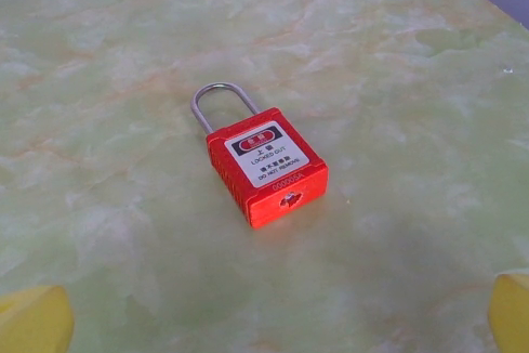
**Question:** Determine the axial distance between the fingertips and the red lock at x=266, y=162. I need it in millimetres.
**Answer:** Looks like 92 mm.

